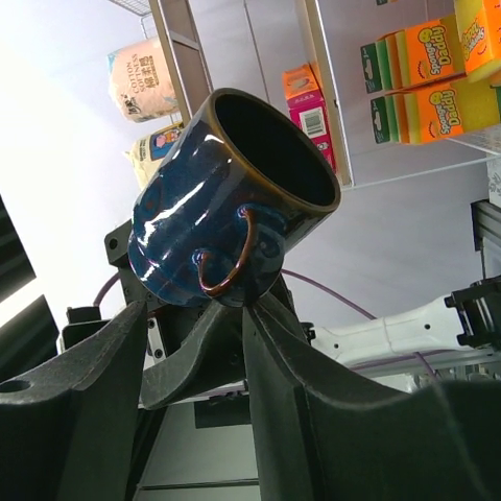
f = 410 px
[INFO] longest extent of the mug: 9.3 centimetres.
